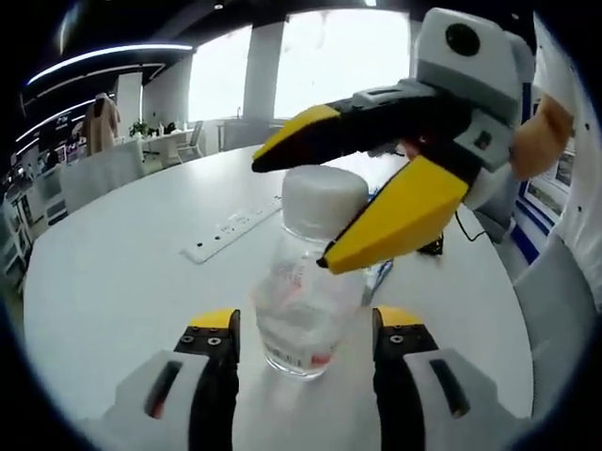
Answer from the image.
Identify the one closer to the camera: the power strip at (230, 225) or the white cap at (324, 195).
The white cap.
Could you estimate how far pixel (231, 140) is from the camera, in centimeters?
192.8 centimetres.
Could you check if pixel (267, 341) is closer to the camera than 4 centimetres? (Y/N)
N.
